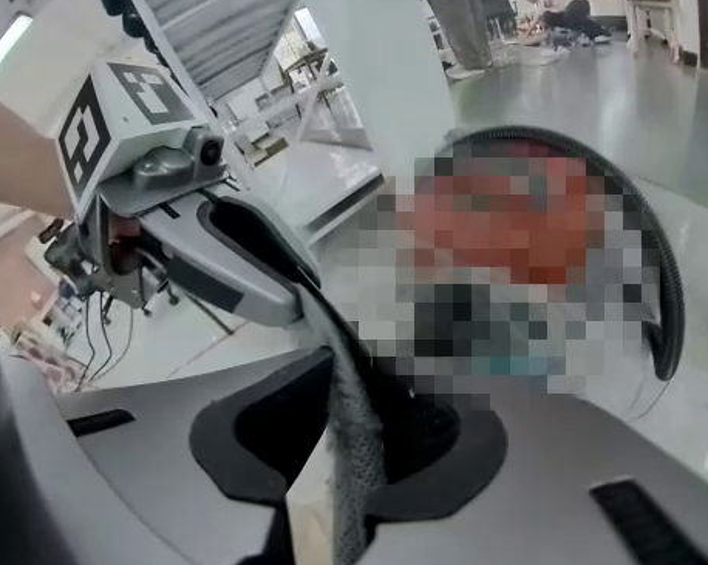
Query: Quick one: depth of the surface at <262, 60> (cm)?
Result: 116.4 cm.
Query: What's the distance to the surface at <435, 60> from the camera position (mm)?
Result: About 489 mm from the camera.
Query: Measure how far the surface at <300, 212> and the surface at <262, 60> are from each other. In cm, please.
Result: My estimate is 139.5 cm.
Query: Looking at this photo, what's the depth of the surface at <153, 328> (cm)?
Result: Close to 125.5 cm.
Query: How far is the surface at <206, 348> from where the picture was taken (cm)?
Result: Its depth is about 94.6 cm.
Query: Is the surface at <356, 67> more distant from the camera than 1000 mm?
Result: nope
